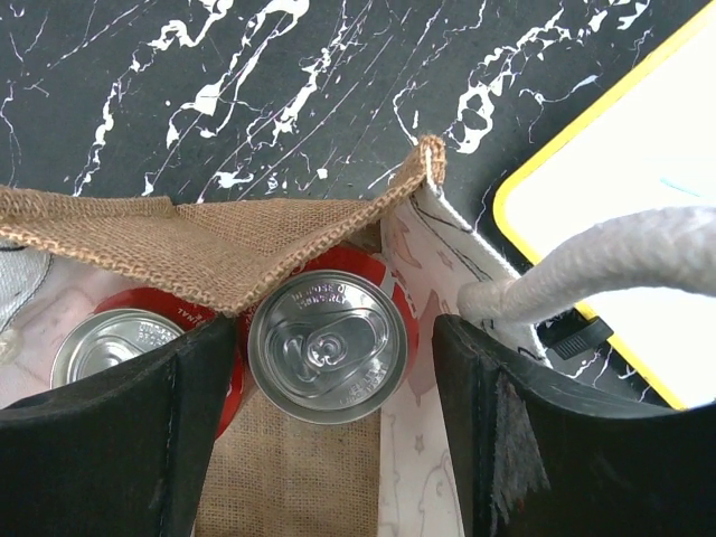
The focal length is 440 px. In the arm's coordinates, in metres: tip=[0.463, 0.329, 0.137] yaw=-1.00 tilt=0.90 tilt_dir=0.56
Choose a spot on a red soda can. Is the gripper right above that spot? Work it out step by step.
Red soda can: pixel (333, 345)
Going straight down, the gripper lands at: (334, 322)
Error right in the image ≈ -0.001 m
Error up in the image ≈ -0.008 m
Image right, in the arm's axes = (cos(yaw), sin(yaw)) = (cos(-1.00), sin(-1.00)) = (0.540, -0.841)
Image up, in the arm's axes = (-sin(yaw), cos(yaw)) = (0.841, 0.540)
Move = error right × image right + error up × image up = -0.001 × (0.540, -0.841) + (-0.008) × (0.841, 0.540) = (-0.007, -0.003) m
New position = tip + move = (0.463, 0.329) + (-0.007, -0.003) = (0.456, 0.326) m
Length of the move = √((-0.007)² + (-0.003)²) = 0.008 m
Lined up (within 0.02 m)? 0.008 < 0.02, so yes
